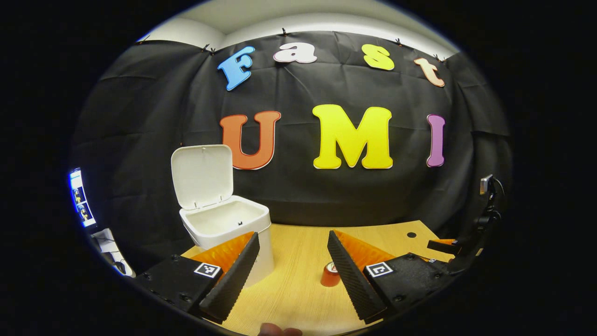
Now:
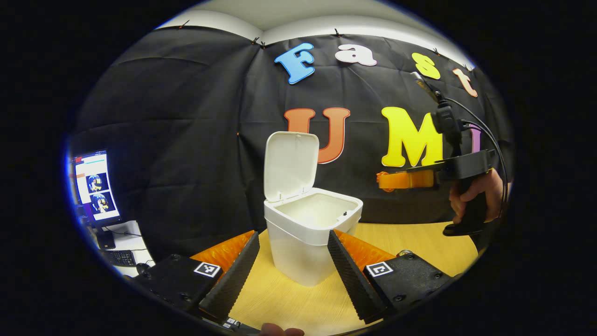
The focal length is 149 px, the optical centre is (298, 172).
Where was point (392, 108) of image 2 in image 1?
[326, 105]
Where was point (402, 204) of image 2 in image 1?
[344, 207]
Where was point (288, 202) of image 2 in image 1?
[205, 210]
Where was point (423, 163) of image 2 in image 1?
[364, 163]
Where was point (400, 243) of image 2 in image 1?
hidden
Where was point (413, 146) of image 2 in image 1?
[350, 145]
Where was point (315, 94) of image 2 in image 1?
[250, 99]
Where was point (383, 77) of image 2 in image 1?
[320, 74]
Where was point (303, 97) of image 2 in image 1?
[239, 103]
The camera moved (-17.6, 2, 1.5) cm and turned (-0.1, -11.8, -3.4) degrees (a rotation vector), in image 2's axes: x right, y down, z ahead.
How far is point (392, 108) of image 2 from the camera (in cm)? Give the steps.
In image 1: (326, 105)
Lens distortion: too large to triangulate
Estimated depth ≈ 53.2 cm
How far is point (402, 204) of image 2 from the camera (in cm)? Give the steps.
In image 1: (344, 207)
Lens distortion: too large to triangulate
Estimated depth ≈ 58.1 cm
